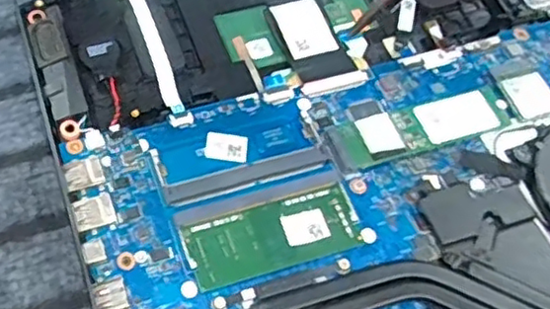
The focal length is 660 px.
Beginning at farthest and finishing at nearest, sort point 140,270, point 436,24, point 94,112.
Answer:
point 436,24 > point 94,112 > point 140,270

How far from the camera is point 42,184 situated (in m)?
0.28

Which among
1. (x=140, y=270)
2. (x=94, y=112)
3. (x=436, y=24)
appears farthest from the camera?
(x=436, y=24)

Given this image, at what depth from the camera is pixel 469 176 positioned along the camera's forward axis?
298 millimetres

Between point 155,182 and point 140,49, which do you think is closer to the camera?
point 155,182

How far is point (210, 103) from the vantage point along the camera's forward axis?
295 millimetres

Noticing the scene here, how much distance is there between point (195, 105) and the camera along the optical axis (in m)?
0.29

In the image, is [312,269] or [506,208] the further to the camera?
[506,208]

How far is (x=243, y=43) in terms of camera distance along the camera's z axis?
320 mm

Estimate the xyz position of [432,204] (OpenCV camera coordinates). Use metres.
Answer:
(0.063, 0.020, 0.288)

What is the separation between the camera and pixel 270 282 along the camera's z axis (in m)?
0.26

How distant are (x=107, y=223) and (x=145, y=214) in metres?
0.02

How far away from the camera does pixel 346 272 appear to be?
26.7 centimetres

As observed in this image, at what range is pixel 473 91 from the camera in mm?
317

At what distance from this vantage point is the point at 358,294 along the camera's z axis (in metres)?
0.27

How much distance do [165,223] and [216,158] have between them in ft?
0.12

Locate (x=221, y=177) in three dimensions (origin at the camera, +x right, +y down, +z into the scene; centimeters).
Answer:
(-2.3, 0.9, 27.6)

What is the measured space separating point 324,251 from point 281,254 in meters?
0.02

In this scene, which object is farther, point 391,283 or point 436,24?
point 436,24

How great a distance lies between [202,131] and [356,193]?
0.230ft

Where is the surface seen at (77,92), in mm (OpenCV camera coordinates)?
(-88, -27, 281)

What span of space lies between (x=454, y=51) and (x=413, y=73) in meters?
0.03

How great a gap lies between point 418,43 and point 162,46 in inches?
4.96
